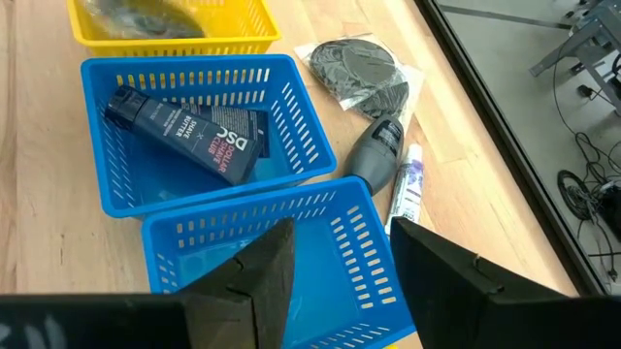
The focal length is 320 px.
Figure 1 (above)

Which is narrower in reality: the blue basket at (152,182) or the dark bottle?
the dark bottle
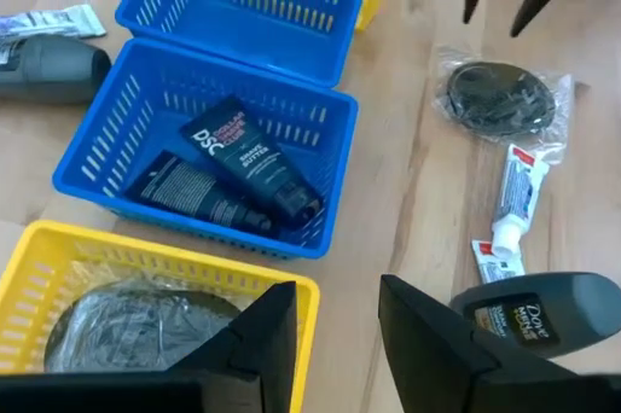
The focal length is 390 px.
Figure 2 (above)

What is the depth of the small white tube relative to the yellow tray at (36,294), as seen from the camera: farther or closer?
farther
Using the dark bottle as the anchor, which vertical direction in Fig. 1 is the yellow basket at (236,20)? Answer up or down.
up
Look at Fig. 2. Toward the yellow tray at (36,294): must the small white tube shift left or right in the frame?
left
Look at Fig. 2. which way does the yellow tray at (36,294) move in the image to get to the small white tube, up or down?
up
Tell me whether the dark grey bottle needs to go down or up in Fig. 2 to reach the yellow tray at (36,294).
down
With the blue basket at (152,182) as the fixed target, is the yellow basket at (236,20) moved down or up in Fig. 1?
down
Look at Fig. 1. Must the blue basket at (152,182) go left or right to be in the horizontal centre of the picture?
right
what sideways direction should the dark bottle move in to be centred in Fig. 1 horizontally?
right
